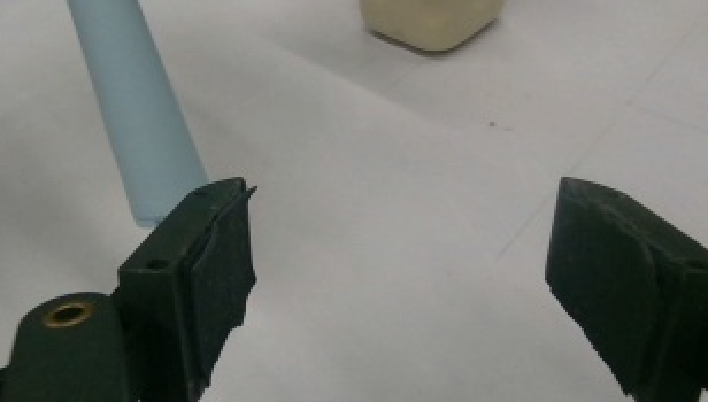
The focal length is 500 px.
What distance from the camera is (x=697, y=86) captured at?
10.88 inches

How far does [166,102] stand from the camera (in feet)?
0.56

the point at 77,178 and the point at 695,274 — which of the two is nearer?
the point at 695,274

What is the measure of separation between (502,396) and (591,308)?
0.332 feet

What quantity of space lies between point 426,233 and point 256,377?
0.313 ft

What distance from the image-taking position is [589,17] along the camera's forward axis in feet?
1.10

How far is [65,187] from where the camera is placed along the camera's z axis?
0.28 metres

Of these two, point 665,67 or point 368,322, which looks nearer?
point 368,322

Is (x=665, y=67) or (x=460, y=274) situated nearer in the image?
(x=460, y=274)

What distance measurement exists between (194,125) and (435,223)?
0.527ft

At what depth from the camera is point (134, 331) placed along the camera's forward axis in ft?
0.23

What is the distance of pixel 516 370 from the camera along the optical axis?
18.2 cm

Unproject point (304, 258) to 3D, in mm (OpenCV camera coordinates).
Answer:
(-22, 26, 226)

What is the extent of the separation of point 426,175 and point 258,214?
8.6cm

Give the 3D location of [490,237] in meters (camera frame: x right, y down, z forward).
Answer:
(0.061, 0.016, 0.223)

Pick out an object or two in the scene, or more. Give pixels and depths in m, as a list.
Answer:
- brush handle (134, 97): 0.164 m

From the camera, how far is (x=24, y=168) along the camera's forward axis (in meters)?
0.29

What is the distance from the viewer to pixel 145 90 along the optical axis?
0.17 meters
